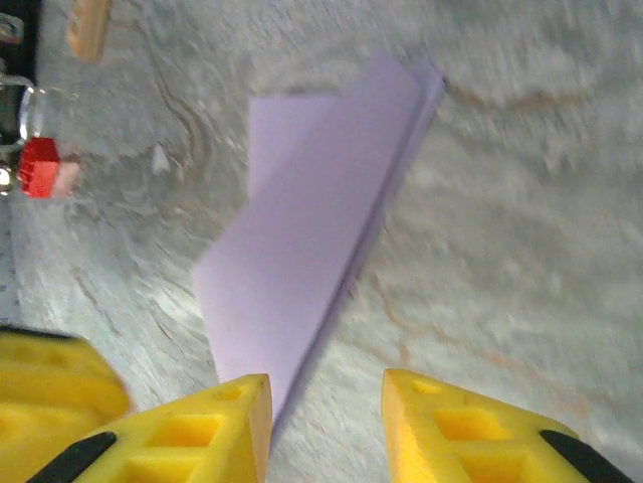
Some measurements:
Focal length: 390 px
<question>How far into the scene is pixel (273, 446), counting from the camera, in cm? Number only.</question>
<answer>19.3</answer>
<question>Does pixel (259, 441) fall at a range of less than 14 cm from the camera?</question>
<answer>yes</answer>
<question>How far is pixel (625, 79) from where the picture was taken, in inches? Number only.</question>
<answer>3.5</answer>
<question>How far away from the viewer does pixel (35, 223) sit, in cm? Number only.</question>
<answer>49.4</answer>
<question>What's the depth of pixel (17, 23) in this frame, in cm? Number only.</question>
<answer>37.8</answer>
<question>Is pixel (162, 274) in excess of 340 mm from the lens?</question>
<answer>no</answer>
